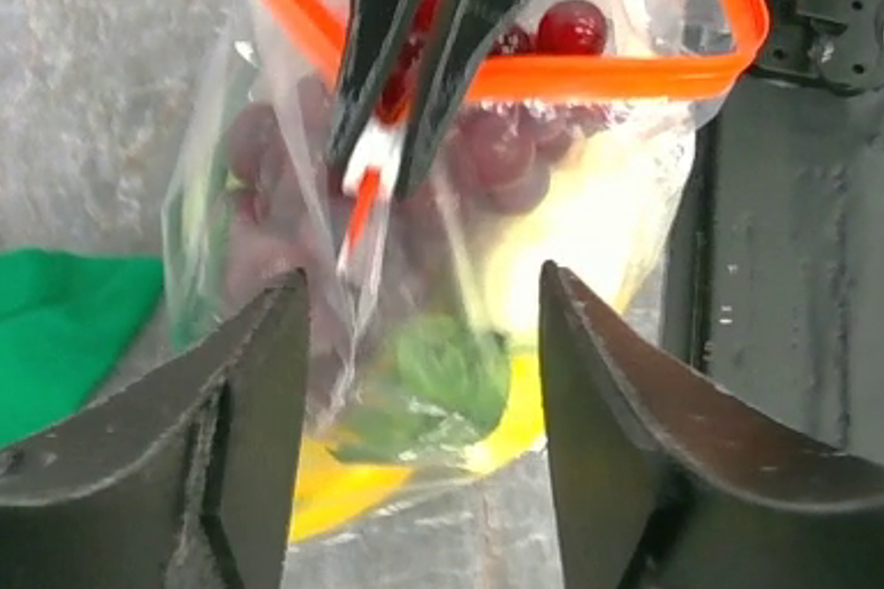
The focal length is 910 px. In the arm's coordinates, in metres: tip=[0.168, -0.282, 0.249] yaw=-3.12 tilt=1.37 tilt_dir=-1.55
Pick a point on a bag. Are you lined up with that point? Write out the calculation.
Bag: at (569, 150)
Going straight down, the gripper lands at: (427, 505)
Offset right in the image ≈ 0.036 m
Offset up in the image ≈ 0.055 m
Image right, in the arm's axes = (cos(yaw), sin(yaw)) = (cos(-3.12), sin(-3.12)) = (-1.000, -0.022)
Image up, in the arm's axes = (-sin(yaw), cos(yaw)) = (0.022, -1.000)
Move = offset right * image right + offset up * image up = 0.036 * (-1.000, -0.022) + 0.055 * (0.022, -1.000) = (-0.035, -0.056) m
Target = tip + move = (0.168, -0.282) + (-0.035, -0.056) = (0.133, -0.338) m
Length of the move = sqrt((-0.035)^2 + (-0.056)^2) = 0.066 m
Lined up (within 0.02 m)? 0.066 >= 0.02, so no
